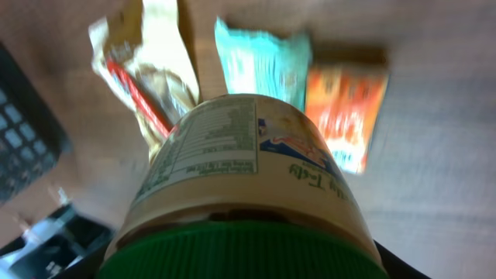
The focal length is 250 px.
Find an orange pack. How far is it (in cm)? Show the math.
Location: (345, 87)
Edges: (305, 106), (373, 123)
Span in pixels = sqrt((373 - 305)^2 + (123 - 106)^2) = 70 px
True span: about 4.7 cm
Depth = focal length * true span / span in pixels = 250 * 4.7 / 70 = 16.8 cm
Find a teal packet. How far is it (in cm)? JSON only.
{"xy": [266, 61], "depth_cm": 18.0}
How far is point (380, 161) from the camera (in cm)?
21.1
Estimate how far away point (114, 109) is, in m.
0.365
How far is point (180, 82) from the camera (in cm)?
24.8
